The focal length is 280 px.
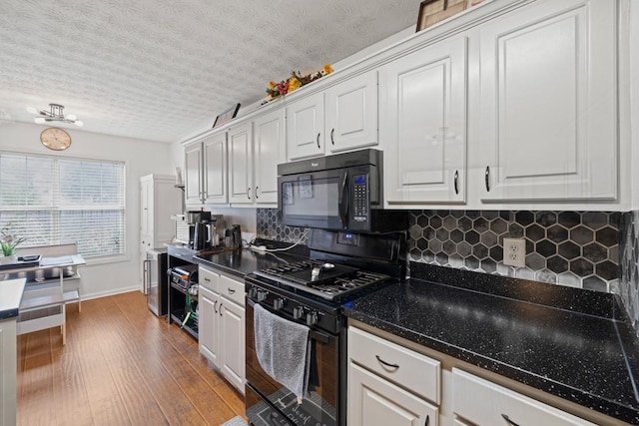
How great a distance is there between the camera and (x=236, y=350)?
195 cm

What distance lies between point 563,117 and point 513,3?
1.56 ft

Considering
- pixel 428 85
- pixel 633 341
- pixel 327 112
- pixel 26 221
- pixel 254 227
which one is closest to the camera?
pixel 633 341

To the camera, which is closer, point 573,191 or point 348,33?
point 573,191

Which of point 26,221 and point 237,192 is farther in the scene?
point 26,221

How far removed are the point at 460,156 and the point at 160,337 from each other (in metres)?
3.29

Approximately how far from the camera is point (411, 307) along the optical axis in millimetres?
1217

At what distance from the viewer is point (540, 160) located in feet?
3.29

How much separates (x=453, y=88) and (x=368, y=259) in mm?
1007

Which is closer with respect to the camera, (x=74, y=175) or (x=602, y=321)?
(x=602, y=321)

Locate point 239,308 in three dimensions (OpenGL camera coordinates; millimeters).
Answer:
(-532, -635, -1881)

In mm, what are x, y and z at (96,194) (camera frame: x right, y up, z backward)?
(-3396, 289, -4320)

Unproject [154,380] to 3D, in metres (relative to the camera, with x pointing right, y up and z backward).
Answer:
(-1.31, -1.33, -2.25)

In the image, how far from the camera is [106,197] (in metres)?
4.40

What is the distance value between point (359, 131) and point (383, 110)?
0.17 metres

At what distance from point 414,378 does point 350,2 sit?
1.85 metres

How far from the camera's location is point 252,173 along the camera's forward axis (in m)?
2.34

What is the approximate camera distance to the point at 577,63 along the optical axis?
3.05 feet

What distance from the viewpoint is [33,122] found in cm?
372

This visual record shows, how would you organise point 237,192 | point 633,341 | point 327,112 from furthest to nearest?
point 237,192 > point 327,112 > point 633,341

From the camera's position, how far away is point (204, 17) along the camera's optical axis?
1685 millimetres

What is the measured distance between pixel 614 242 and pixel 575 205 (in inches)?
13.2

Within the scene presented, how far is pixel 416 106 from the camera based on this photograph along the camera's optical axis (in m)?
1.32
